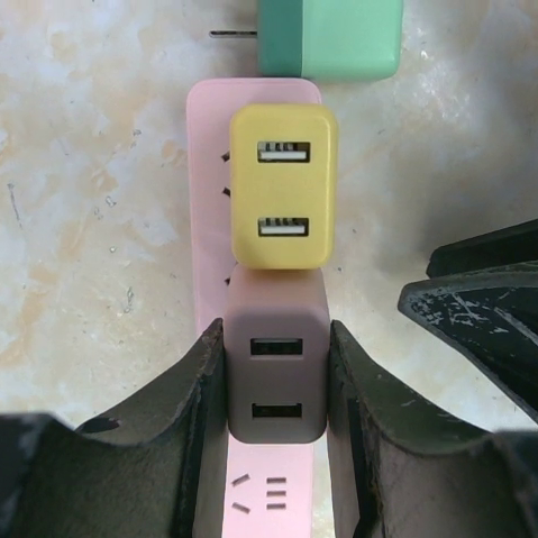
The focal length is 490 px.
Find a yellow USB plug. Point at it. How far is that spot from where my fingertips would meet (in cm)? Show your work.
Where the fingertips would meet: pixel (279, 332), depth ≈ 14.9 cm
Yellow USB plug: pixel (283, 151), depth ≈ 11.4 cm
Ahead = object depth − fingertip depth = 11.4 − 14.9 = -3.5 cm
Right of the fingertips ≈ 0.1 cm
Down from the fingertips ≈ -4.7 cm
Straight-line distance = √(ahead² + right² + down²) = √((-3.5)² + 0.1² + (-4.7)²) = 5.9 cm
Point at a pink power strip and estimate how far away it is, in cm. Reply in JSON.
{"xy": [266, 468], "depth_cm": 19.1}
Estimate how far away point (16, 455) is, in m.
0.032
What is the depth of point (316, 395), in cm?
12.0
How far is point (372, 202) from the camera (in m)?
0.191
